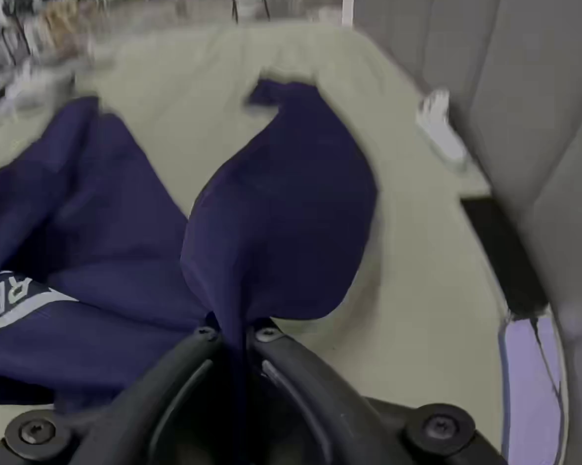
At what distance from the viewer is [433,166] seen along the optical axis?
1.081ft

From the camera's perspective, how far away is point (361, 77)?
1.516 ft

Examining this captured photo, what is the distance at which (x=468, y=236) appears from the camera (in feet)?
0.88

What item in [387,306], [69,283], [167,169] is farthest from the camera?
[167,169]

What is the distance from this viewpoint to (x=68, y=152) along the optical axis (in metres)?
0.28

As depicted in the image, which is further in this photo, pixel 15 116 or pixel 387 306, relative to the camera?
pixel 15 116

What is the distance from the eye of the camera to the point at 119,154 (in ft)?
0.99

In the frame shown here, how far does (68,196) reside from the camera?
0.24 m

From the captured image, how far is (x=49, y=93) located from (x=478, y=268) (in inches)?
31.27

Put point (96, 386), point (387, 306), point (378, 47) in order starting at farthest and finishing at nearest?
1. point (378, 47)
2. point (387, 306)
3. point (96, 386)

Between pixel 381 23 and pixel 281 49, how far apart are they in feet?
0.82

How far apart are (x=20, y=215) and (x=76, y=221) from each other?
0.225 feet

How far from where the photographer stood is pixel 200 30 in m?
0.66

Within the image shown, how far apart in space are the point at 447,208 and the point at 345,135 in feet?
0.49

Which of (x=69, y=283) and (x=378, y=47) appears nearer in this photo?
(x=69, y=283)

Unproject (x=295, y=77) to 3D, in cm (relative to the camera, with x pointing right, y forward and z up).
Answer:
(1.7, 44.8, 27.2)

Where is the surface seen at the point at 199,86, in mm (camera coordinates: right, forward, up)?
(-155, 428, 256)

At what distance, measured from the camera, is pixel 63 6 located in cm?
252.0

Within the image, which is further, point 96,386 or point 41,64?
point 41,64

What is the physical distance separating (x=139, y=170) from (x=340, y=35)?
25.09 inches

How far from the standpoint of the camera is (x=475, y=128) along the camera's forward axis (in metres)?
0.32

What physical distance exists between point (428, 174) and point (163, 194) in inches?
12.17

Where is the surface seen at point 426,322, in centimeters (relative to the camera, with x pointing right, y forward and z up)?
(11.6, 22.0, -7.8)
